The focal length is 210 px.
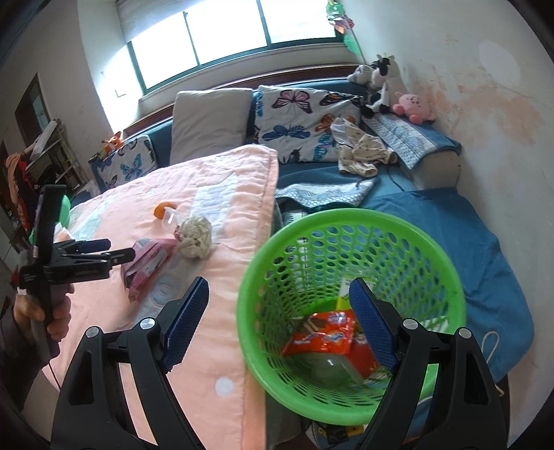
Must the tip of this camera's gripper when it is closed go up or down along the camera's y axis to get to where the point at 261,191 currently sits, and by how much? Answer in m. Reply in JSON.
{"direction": "up", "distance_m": 0.095}

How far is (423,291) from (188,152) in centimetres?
126.2

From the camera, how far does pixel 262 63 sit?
57.34 inches

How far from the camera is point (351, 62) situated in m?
1.402

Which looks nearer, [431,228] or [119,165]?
[431,228]

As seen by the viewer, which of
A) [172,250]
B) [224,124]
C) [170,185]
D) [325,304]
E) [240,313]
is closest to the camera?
[240,313]

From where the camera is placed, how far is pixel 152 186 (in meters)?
0.532

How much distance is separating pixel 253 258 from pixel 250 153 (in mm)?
339

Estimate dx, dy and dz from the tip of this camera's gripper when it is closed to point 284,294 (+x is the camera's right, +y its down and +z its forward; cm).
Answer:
(0.8, 7.3, 18.5)

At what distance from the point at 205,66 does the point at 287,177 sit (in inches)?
62.56

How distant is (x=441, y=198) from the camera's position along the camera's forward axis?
0.654 metres

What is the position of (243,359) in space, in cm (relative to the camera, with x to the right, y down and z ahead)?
(-3.5, 13.8, 18.3)

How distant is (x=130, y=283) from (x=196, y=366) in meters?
0.170

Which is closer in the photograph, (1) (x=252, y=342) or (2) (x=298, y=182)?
(1) (x=252, y=342)

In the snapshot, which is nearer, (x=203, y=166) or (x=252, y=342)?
(x=252, y=342)

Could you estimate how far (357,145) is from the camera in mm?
898

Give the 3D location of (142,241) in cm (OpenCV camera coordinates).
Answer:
(-23.1, 3.0, 30.8)

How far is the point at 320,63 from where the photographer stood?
143.9cm

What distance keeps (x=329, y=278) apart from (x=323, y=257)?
0.068 meters

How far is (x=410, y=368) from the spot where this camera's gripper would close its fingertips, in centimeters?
9.2

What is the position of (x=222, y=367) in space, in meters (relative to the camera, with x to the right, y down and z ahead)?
(-0.058, 0.151, 0.180)

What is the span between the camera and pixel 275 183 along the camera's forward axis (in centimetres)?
42.9

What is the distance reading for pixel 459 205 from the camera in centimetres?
61.0

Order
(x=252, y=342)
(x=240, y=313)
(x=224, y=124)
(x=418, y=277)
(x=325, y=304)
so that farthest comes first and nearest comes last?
(x=224, y=124) → (x=325, y=304) → (x=418, y=277) → (x=240, y=313) → (x=252, y=342)

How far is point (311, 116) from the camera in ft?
3.346

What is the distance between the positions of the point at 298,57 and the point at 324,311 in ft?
6.216

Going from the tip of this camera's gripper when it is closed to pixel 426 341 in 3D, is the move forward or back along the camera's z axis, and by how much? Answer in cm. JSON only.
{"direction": "back", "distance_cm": 7.1}
